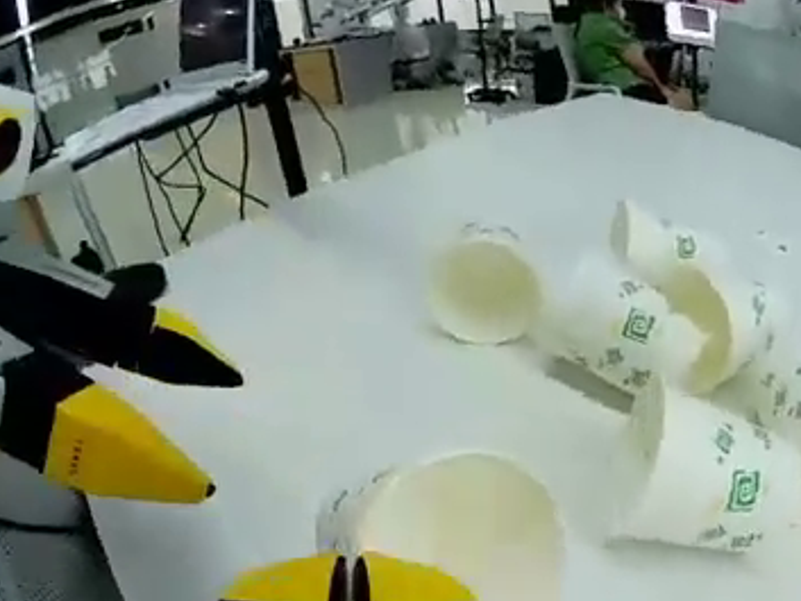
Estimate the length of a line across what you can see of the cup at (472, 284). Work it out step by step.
Physical size ≈ 7.2 cm
Edge pixels: (429, 284), (541, 284)
Size in pixels = 541 - 429 = 112 px
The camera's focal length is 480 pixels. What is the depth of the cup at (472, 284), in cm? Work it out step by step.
Depth = focal length * physical size / size in pixels = 480 * 7.2 / 112 = 30.9 cm
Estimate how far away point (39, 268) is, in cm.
17.2
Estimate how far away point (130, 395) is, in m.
0.32
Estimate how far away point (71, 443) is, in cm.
11.3
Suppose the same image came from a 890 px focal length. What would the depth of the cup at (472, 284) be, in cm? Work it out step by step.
Depth = focal length * physical size / size in pixels = 890 * 7.2 / 112 = 57.2 cm
